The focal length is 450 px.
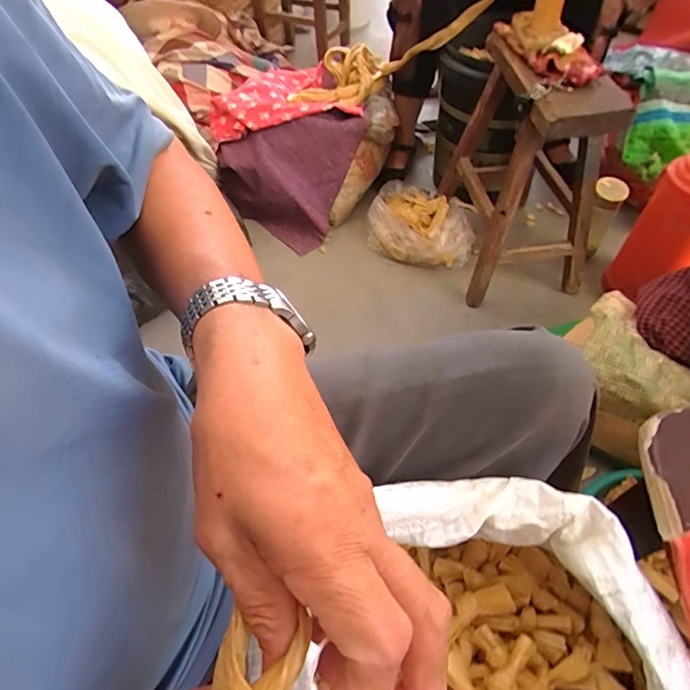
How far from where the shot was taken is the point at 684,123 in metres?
1.026

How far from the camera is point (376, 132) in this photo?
1.151m

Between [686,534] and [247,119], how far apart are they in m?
1.128

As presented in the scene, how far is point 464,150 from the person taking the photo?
110.6 centimetres

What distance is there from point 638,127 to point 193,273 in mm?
1192

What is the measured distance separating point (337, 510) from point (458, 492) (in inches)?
7.75

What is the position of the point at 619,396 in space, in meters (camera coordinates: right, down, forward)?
(0.413, 0.078, 0.679)

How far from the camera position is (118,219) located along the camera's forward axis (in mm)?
264

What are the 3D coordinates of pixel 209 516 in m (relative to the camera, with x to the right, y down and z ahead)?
(-0.051, 0.065, 0.171)

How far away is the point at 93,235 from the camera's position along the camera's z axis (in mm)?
227

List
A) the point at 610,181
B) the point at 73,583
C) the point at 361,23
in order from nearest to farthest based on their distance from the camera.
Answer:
the point at 73,583 < the point at 610,181 < the point at 361,23

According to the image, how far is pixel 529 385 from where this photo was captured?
34.0 centimetres

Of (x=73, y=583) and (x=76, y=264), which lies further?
(x=76, y=264)

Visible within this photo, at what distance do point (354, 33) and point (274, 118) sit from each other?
5.385ft

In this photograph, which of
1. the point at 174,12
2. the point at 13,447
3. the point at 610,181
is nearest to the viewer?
the point at 13,447

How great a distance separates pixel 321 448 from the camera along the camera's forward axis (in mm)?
182

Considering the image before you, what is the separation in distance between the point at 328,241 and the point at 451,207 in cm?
33.3

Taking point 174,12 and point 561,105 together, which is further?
point 174,12

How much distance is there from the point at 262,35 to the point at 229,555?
7.016 ft

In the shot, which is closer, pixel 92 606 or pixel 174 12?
pixel 92 606

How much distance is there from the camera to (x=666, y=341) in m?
0.703

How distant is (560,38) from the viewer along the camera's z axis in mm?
820

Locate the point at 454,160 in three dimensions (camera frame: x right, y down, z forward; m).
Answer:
(0.282, -0.475, 1.167)
